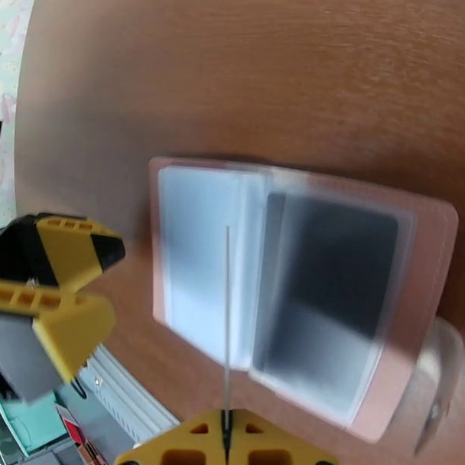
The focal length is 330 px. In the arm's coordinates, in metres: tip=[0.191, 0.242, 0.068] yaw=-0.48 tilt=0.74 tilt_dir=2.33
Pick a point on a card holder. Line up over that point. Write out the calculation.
Card holder: pixel (339, 262)
Going straight down, the gripper lands at: (323, 348)
Error right in the picture ~ 0.004 m
Error up in the picture ~ 0.038 m
Picture right, in the arm's axes = (cos(yaw), sin(yaw)) = (cos(-0.48), sin(-0.48)) = (0.887, -0.462)
Picture up, in the arm's axes = (-sin(yaw), cos(yaw)) = (0.462, 0.887)
Move = error right * picture right + error up * picture up = 0.004 * (0.887, -0.462) + 0.038 * (0.462, 0.887) = (0.021, 0.032) m
Goal = tip + move = (0.191, 0.242) + (0.021, 0.032) = (0.212, 0.274) m
Distance to move = sqrt(0.021**2 + 0.032**2) = 0.038 m
Lined up before moving (within 0.02 m)? 0.038 >= 0.02, so no
